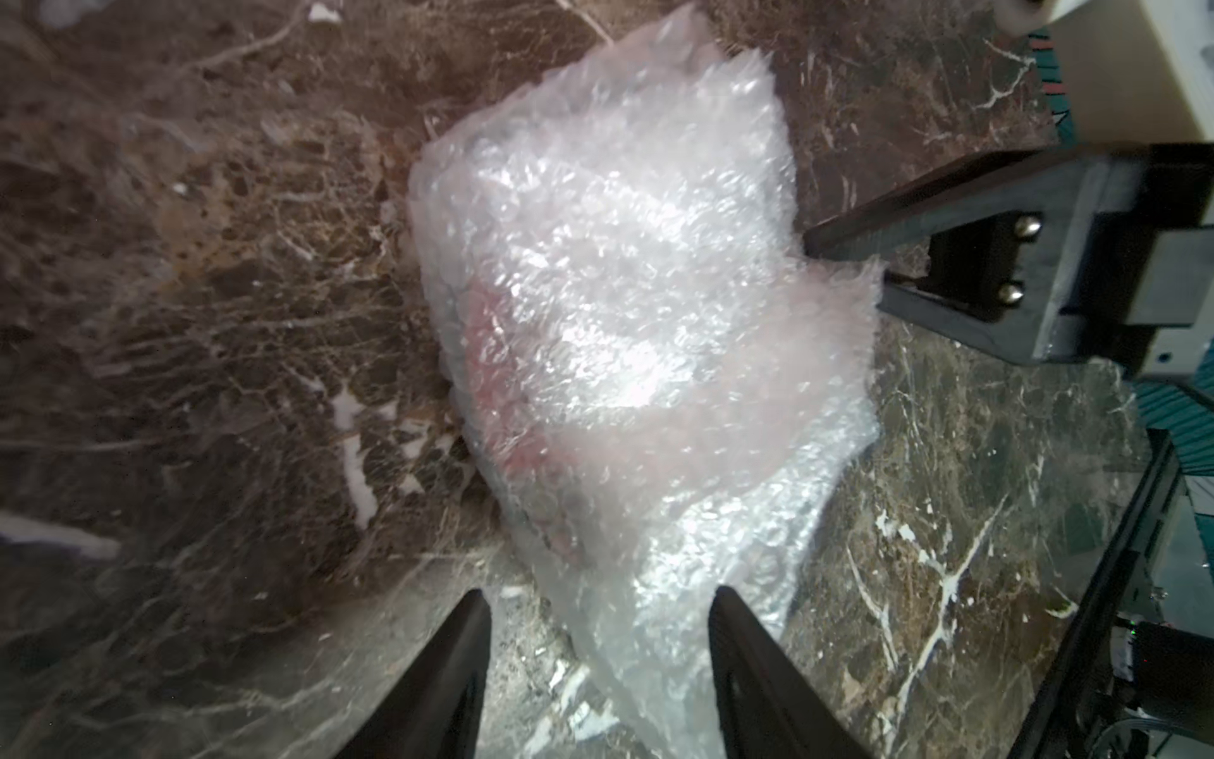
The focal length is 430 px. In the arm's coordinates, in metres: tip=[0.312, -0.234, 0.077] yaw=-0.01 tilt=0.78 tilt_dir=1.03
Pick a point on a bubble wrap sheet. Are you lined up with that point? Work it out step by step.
Bubble wrap sheet: pixel (659, 354)
Going straight down, the gripper lands at: (525, 557)
Gap right in the picture ≈ 0.031 m
Gap up in the picture ≈ 0.061 m
Picture right, in the arm's axes = (cos(yaw), sin(yaw)) = (cos(-0.01), sin(-0.01)) = (1.000, -0.010)
Picture up, in the arm's axes = (-sin(yaw), cos(yaw)) = (0.010, 1.000)
Move = gap right * picture right + gap up * picture up = 0.031 * (1.000, -0.010) + 0.061 * (0.010, 1.000) = (0.032, 0.061) m
Target = tip + move = (0.312, -0.234) + (0.032, 0.061) = (0.344, -0.173) m
Length of the move = sqrt(0.032^2 + 0.061^2) = 0.069 m
Lined up (within 0.02 m)? 0.069 >= 0.02, so no
